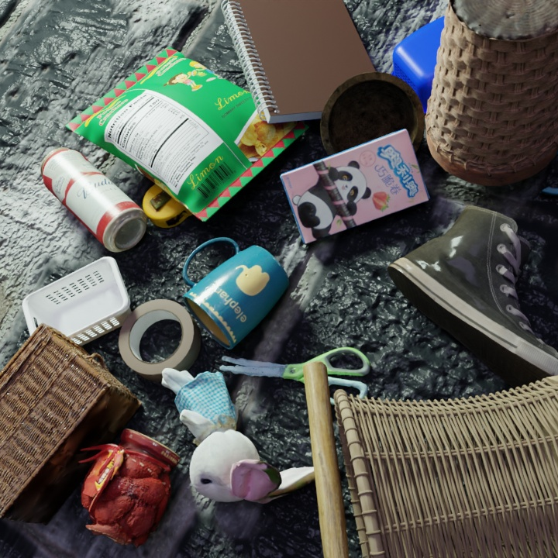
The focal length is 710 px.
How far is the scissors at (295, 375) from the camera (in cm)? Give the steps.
Edges: (221, 358), (367, 386)
Real span across the line of sight ≈ 16.6 cm
Span in pixels = √((367 - 221)² + (386 - 358)²) = 149 px
Depth = focal length · real span / span in pixels = 710 · 16.6 / 149 = 79.1 cm
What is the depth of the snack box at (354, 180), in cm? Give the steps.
Edges: (290, 208), (417, 162)
Real span across the line of sight ≈ 15.8 cm
Span in pixels = √((417 - 290)² + (208 - 162)²) = 135 px
Depth = focal length · real span / span in pixels = 710 · 15.8 / 135 = 83.1 cm
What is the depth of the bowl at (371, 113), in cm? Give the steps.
Edges: (321, 114), (424, 114)
Real span across the line of sight ≈ 12.4 cm
Span in pixels = 424 - 321 = 103 px
Depth = focal length · real span / span in pixels = 710 · 12.4 / 103 = 85.5 cm
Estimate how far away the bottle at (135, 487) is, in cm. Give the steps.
Edges: (129, 429), (129, 544)
Real span across the line of sight ≈ 12.1 cm
Span in pixels = 544 - 429 = 115 px
Depth = focal length · real span / span in pixels = 710 · 12.1 / 115 = 74.7 cm
